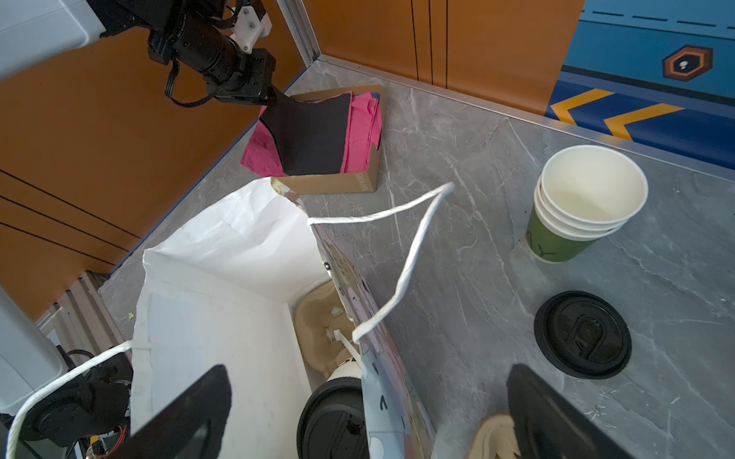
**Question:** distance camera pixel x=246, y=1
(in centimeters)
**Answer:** 39.9 centimeters

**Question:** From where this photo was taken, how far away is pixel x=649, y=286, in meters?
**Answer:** 0.352 meters

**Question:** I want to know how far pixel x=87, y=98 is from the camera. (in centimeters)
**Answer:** 48.9 centimeters

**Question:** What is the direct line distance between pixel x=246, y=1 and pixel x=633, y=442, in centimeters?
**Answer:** 69.2 centimeters

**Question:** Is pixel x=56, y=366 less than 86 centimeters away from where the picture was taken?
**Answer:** yes

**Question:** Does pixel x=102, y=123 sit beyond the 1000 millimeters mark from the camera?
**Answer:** no

